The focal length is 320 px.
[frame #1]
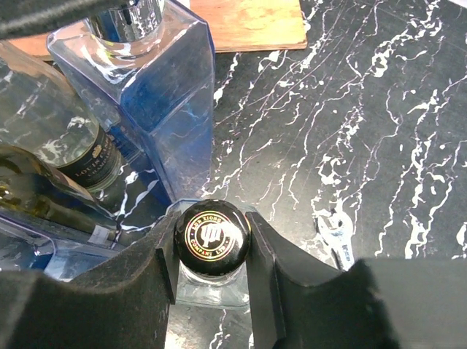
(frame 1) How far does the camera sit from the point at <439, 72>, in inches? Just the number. 19.3
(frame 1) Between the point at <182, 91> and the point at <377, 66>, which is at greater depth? point at <377, 66>
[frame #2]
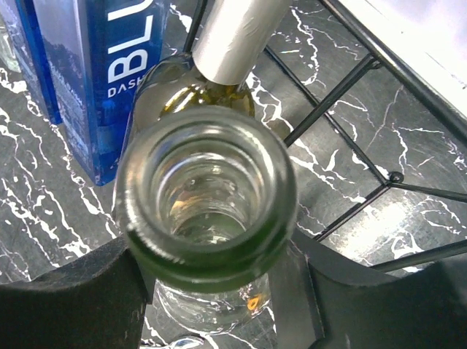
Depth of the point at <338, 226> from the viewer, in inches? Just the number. 12.4
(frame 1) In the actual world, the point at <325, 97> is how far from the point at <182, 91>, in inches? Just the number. 13.4
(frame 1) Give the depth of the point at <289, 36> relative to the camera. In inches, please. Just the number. 18.6
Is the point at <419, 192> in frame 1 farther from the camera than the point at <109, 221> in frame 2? Yes
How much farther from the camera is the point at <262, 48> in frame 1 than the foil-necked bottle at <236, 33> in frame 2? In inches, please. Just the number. 13.4
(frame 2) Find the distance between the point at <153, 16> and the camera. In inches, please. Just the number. 7.1
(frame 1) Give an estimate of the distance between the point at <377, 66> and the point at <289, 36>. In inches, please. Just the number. 5.5
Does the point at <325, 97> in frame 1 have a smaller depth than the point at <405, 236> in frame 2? No
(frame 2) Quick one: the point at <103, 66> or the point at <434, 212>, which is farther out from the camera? point at <434, 212>
